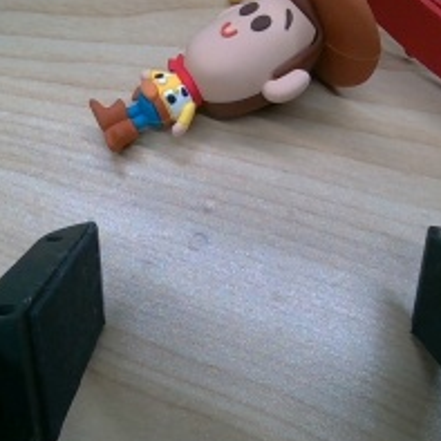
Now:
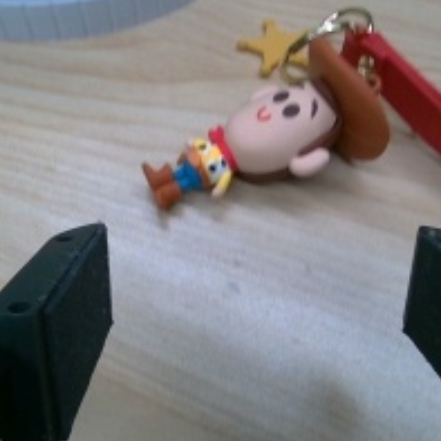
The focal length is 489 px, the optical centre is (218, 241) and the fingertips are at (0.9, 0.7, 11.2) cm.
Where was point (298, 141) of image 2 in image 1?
[271, 61]
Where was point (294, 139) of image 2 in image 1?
[266, 59]
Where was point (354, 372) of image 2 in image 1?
[350, 329]
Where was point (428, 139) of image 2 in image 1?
[427, 64]
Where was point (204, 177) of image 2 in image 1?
[163, 112]
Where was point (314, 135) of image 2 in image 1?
[290, 53]
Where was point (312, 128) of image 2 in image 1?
[287, 45]
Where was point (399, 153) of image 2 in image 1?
[392, 78]
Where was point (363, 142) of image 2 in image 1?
[349, 62]
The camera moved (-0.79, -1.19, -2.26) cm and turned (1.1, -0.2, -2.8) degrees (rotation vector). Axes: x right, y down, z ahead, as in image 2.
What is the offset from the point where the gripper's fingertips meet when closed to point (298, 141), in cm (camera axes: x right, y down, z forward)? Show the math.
In image 1: (271, 61)
Lens distortion: small
Corrected for the turn = (271, 61) rotated by (-1.1, 0.2, 2.8) degrees = (281, 74)
Shift in y = 74 - 141 = -67 px
Pixels from centre = 74 - 241 = -167 px
Depth = (focal length * move down - pixels from centre * move ahead) / shift = (489 * (-1.19) - (-167) * (-2.26)) / (-67) = (-581.91 - 377.42) / (-67) = -959.33 / (-67) = 14.3 cm
Right of the camera = (x - centre x) * depth / focal length = (298 - 218) * 14.3 / 489 = 2.3 cm
Down from the camera = (y - centre y) * depth / focal length = (141 - 241) * 14.3 / 489 = -2.9 cm
Offset = (right, down, depth) - fingertips = (2.3, -2.9, 14.3) - (0.9, 0.7, 11.2) = (1.4, -3.6, 3.1) cm
Between the fingers? no
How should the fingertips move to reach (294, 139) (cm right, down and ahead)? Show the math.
In image 1: (266, 59)
Lens distortion: small
Corrected for the turn = (266, 59) rotated by (-1.1, 0.2, 2.8) degrees = (276, 72)
Shift in y = 72 - 139 = -67 px
Pixels from centre = 72 - 241 = -169 px
Depth = (focal length * move down - pixels from centre * move ahead) / shift = (489 * (-1.19) - (-169) * (-2.26)) / (-67) = (-581.91 - 381.94) / (-67) = -963.85 / (-67) = 14.4 cm
Right of the camera = (x - centre x) * depth / focal length = (294 - 218) * 14.4 / 489 = 2.2 cm
Down from the camera = (y - centre y) * depth / focal length = (139 - 241) * 14.4 / 489 = -3.0 cm
Offset = (right, down, depth) - fingertips = (2.2, -3.0, 14.4) - (0.9, 0.7, 11.2) = (1.3, -3.7, 3.2) cm
Between the fingers? no
